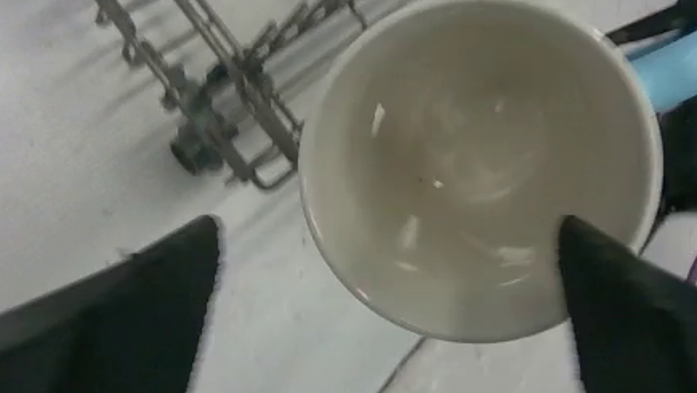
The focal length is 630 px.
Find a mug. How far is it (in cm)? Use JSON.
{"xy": [479, 117], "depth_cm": 18.2}
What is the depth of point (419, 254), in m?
0.177
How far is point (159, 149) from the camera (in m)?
0.390
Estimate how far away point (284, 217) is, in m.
0.426
